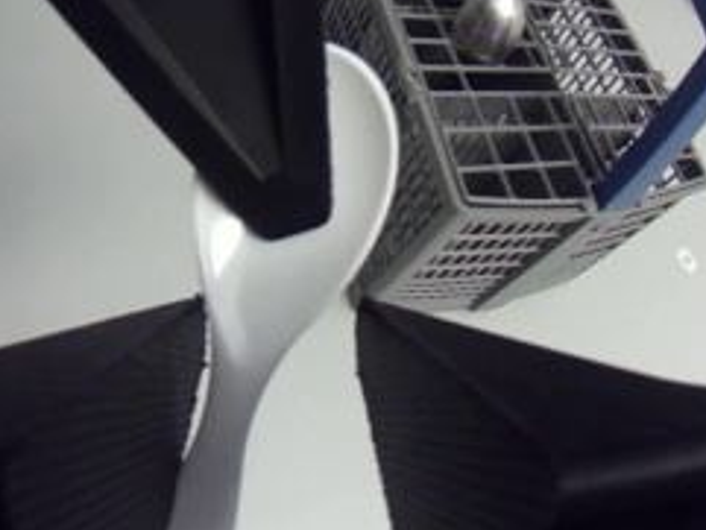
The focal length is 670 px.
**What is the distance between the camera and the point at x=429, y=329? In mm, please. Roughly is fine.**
approx. 85 mm

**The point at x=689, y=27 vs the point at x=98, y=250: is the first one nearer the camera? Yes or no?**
no

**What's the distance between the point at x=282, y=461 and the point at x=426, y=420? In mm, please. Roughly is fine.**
approx. 232 mm

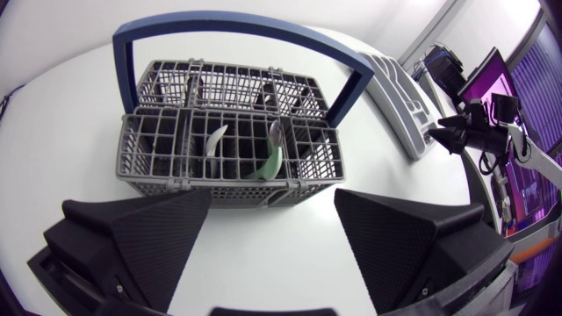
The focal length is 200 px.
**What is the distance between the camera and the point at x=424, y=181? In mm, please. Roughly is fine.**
approx. 419 mm

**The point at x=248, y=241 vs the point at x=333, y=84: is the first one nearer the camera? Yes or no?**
yes

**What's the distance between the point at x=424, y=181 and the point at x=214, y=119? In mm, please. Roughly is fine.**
approx. 539 mm

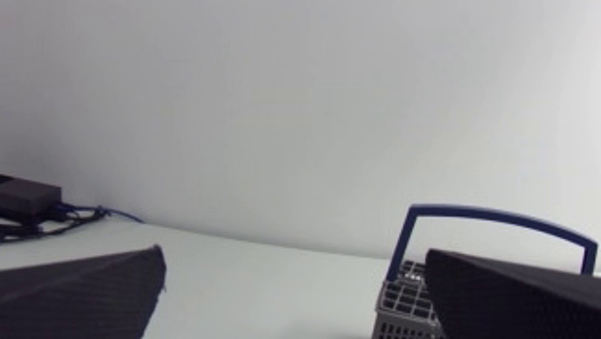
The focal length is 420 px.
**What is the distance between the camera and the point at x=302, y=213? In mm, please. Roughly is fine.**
approx. 823 mm

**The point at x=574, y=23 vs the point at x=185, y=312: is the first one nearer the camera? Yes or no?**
no

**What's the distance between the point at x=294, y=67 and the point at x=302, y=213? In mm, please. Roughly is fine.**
approx. 283 mm

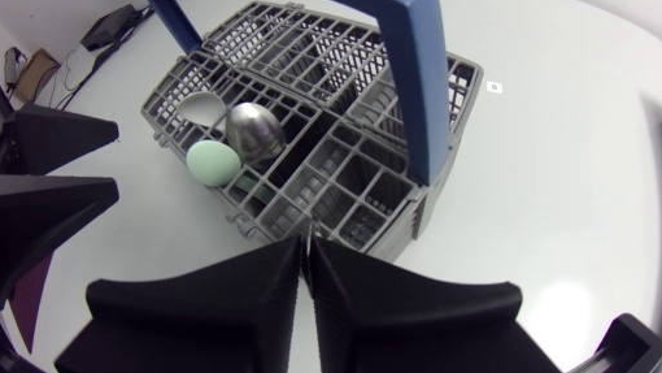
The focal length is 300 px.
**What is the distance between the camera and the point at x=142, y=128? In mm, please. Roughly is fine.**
approx. 384 mm

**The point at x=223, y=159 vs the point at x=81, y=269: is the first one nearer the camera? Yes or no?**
yes

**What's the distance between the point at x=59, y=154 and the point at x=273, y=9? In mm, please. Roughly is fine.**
approx. 204 mm

